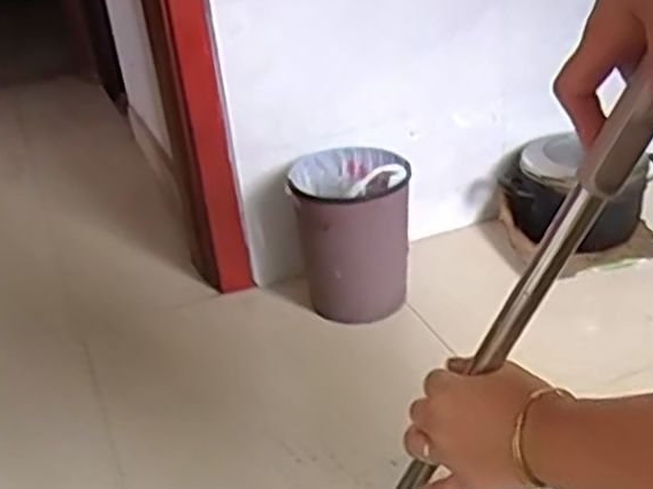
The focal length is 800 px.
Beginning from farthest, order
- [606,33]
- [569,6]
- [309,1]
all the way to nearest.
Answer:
[569,6] → [309,1] → [606,33]

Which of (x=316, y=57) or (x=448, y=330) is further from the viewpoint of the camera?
(x=448, y=330)

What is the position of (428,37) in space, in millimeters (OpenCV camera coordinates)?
(215, -438, 1695)

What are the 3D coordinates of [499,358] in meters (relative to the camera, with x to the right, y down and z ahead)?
(0.111, 0.074, 0.515)

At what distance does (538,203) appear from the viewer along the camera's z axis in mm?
1729

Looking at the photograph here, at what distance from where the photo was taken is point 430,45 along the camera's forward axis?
1.697 m

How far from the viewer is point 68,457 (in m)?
1.864

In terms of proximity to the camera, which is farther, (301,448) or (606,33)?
(301,448)

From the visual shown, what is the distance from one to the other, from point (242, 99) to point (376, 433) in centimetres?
74.7

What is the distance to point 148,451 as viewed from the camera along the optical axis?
4.991 feet

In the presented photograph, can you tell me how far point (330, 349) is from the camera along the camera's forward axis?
1.722 m

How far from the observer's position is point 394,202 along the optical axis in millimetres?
1503

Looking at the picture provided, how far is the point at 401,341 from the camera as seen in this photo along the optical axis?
5.839ft

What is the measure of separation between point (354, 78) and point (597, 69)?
126.0cm

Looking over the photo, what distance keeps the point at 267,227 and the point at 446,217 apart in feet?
1.391

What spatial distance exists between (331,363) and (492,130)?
0.641m

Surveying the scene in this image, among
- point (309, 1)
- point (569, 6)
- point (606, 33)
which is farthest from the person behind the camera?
point (569, 6)

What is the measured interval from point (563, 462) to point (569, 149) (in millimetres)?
1513

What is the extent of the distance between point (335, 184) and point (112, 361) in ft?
1.806

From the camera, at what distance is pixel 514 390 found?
1.637ft

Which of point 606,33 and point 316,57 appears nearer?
point 606,33

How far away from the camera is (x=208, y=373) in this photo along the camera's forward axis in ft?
5.277

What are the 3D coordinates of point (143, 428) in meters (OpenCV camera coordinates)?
(-0.345, 0.348, 1.528)
